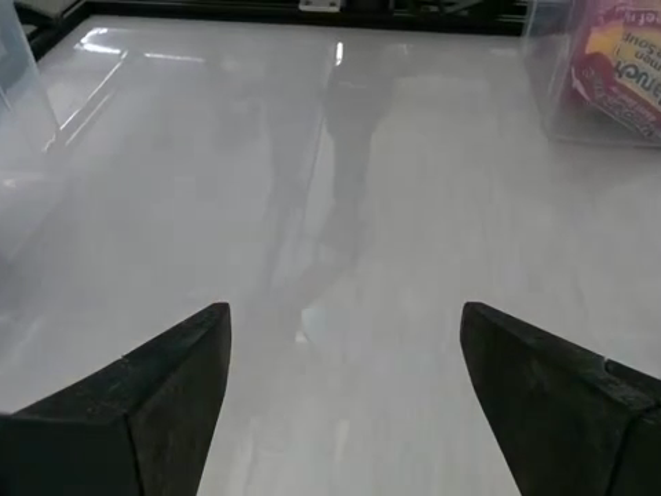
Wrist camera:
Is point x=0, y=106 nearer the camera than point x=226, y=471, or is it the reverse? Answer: Point x=226, y=471.
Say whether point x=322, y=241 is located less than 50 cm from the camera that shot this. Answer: Yes.
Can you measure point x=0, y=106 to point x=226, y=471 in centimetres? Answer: About 26.3 cm.
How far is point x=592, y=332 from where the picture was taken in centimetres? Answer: About 27.1 cm.
